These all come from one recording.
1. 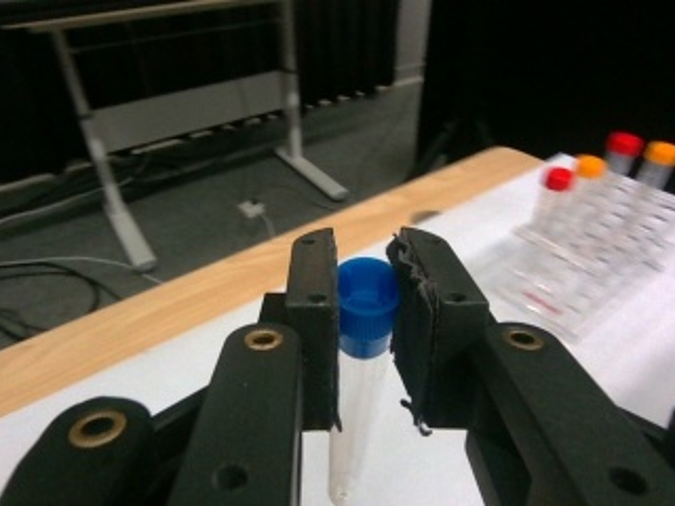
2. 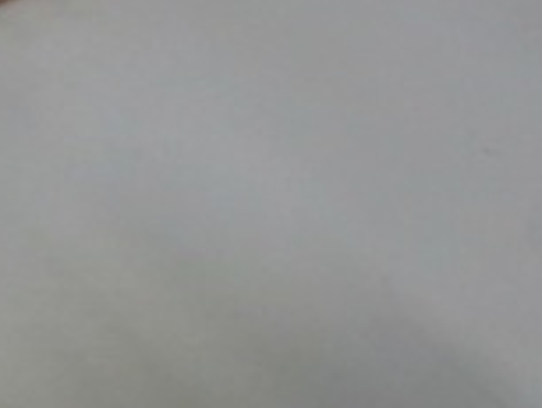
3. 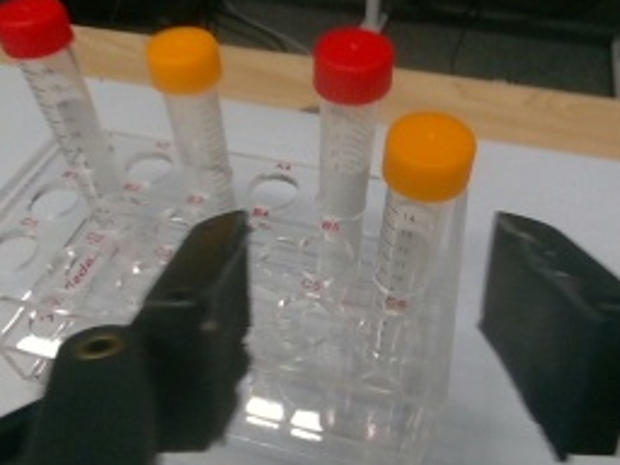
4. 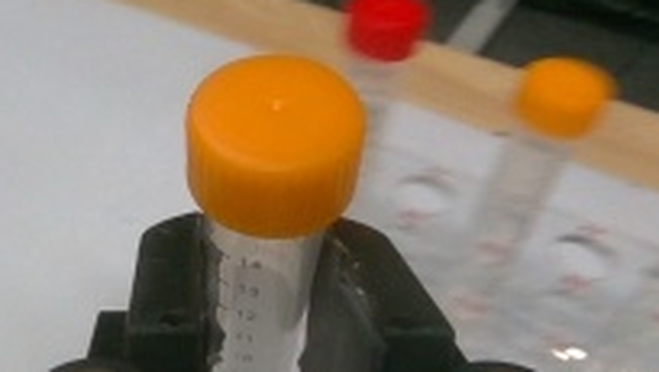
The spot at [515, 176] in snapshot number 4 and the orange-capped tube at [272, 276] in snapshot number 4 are 13.5 cm apart.
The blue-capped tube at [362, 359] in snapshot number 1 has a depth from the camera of 9.7 cm.
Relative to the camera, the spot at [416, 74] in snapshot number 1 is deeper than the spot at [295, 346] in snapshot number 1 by 275.4 cm.
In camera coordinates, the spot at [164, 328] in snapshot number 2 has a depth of 24.5 cm.
